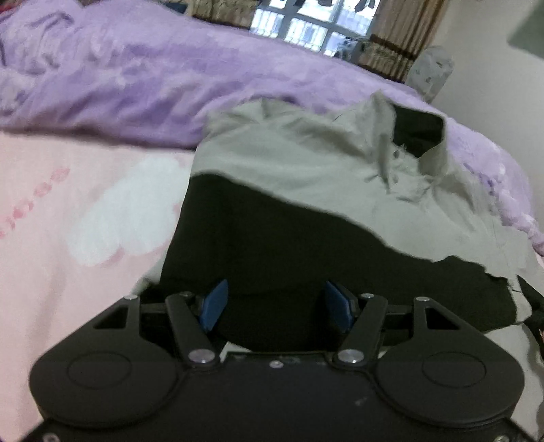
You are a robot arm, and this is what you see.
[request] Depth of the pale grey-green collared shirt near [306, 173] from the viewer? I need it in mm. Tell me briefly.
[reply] I'd estimate 257 mm.
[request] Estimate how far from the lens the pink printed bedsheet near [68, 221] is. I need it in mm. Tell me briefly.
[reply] It's roughly 161 mm from the lens.
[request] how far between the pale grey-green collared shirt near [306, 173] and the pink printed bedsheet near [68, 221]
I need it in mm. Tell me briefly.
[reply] 237 mm
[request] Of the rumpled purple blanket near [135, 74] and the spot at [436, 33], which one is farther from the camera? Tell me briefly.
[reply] That's the spot at [436, 33].
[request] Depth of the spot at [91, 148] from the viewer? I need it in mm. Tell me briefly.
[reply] Somewhere near 225 mm.
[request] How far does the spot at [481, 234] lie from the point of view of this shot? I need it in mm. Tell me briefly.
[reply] Close to 305 mm.
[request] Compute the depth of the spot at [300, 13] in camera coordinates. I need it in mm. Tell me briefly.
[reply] The depth is 2407 mm.
